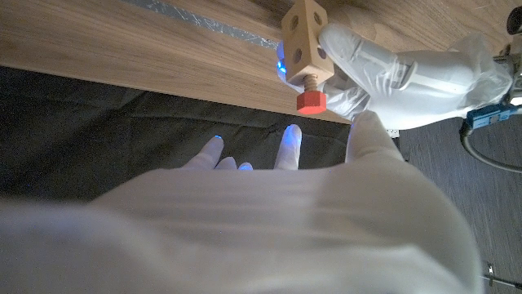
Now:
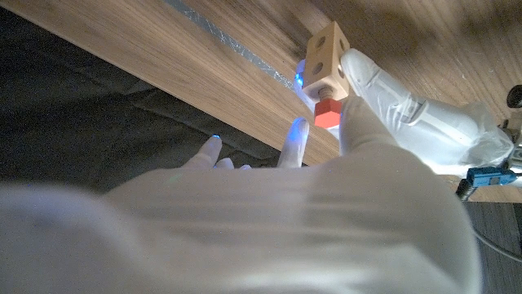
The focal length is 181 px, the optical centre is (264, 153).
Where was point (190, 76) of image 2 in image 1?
[175, 69]
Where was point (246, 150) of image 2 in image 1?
[250, 123]
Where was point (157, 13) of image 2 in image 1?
[121, 16]
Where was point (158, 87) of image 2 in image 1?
[148, 90]
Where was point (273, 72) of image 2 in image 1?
[259, 39]
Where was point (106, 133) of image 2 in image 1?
[118, 151]
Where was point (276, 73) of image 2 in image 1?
[262, 40]
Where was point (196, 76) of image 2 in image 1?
[180, 68]
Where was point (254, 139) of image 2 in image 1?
[256, 110]
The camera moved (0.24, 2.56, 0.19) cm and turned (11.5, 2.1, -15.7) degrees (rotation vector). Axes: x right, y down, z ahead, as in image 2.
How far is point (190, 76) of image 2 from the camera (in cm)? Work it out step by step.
Match in image 1: (175, 69)
Lens distortion: small, but non-square pixels can throw off triangulation
Depth ≈ 37.7 cm
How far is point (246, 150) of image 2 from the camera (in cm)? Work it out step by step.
Match in image 1: (250, 123)
Lens distortion: small
With the camera's turn undone = (250, 123) rotated by (-11.5, -2.1, 15.7) degrees = (247, 156)
Shift in y = 156 − 150 = 6 px, too small to triangulate
Depth ≈ 56.3 cm
